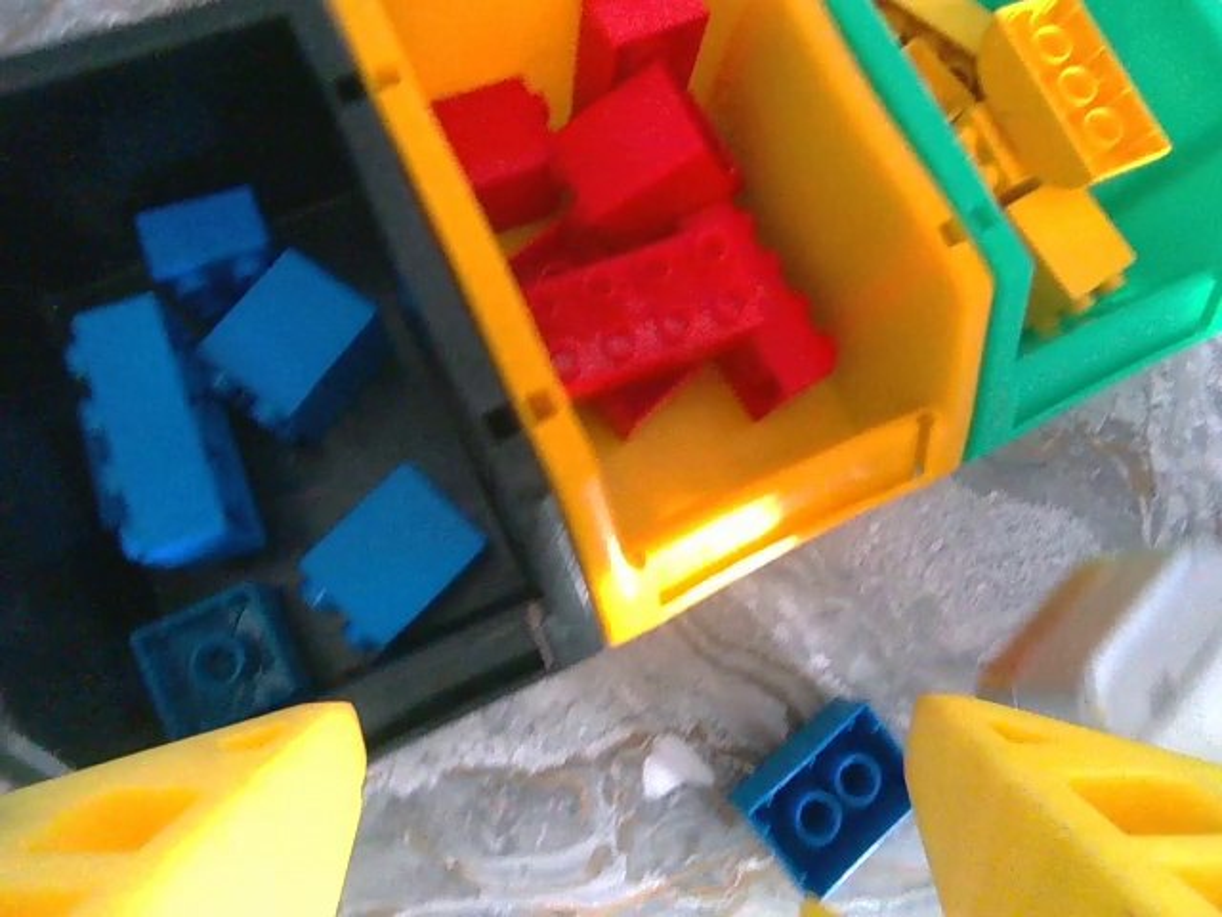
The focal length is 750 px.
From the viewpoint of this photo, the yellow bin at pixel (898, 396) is 22.5 centimeters away.
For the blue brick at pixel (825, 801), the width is 4.7 centimeters.
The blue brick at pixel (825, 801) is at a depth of 21.1 centimeters.
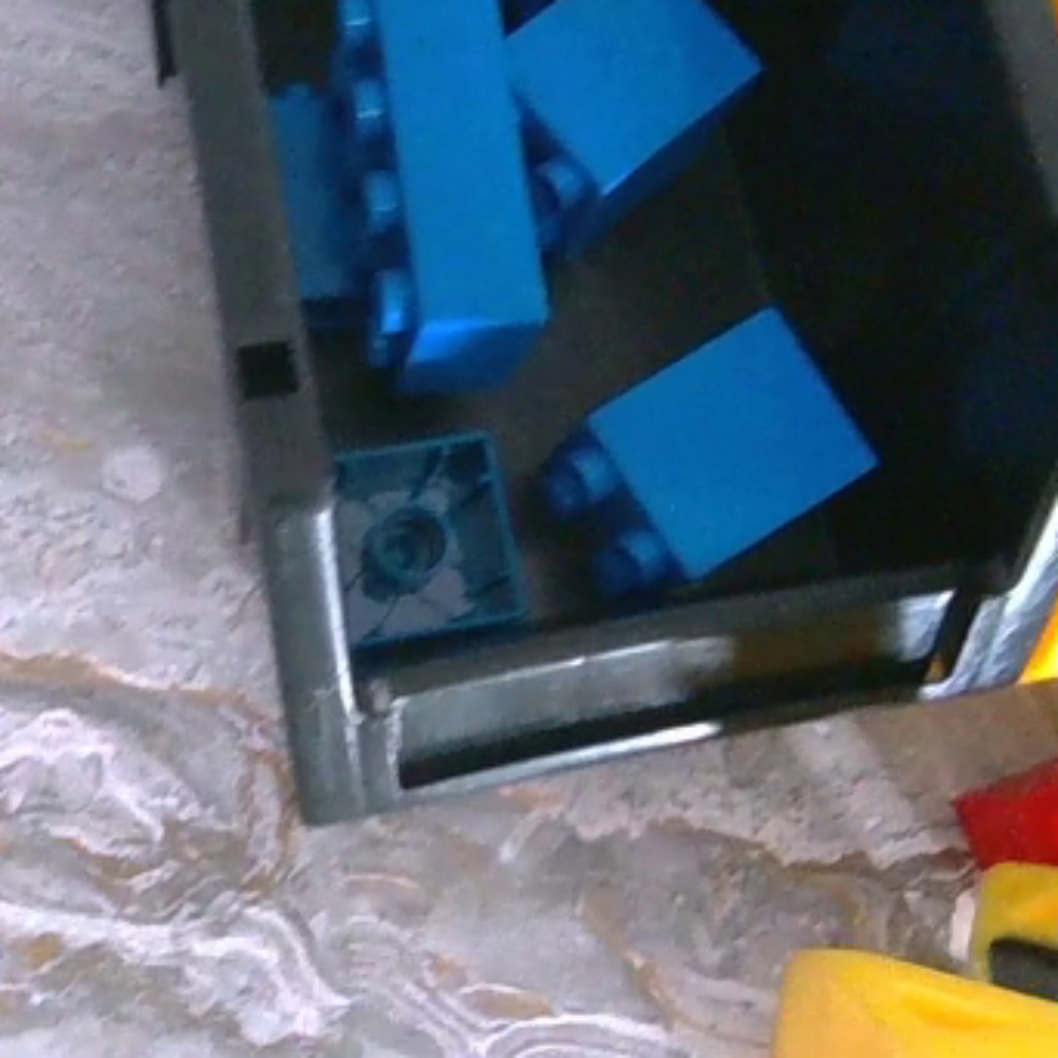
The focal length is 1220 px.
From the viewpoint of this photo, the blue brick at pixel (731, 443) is 19.7 centimeters away.
